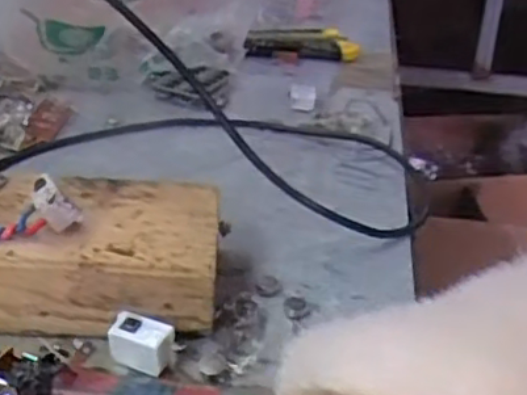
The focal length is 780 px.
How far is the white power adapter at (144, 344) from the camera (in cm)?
32.5
